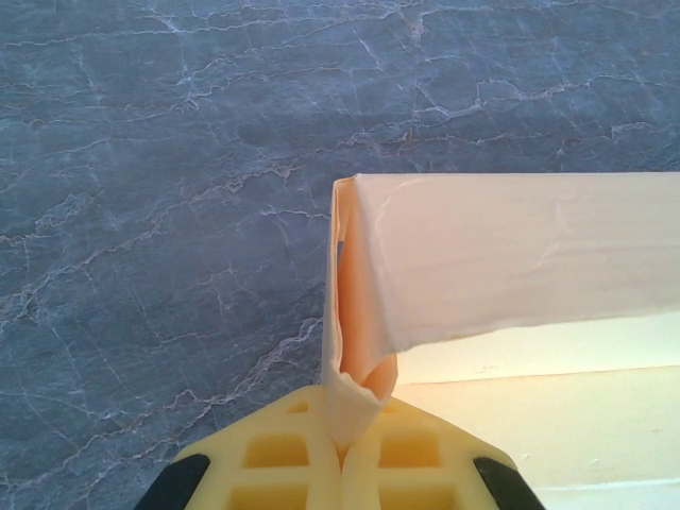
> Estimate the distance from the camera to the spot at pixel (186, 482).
about 57mm
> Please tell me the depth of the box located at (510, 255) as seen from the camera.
about 67mm
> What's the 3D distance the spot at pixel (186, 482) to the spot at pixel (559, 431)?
about 142mm
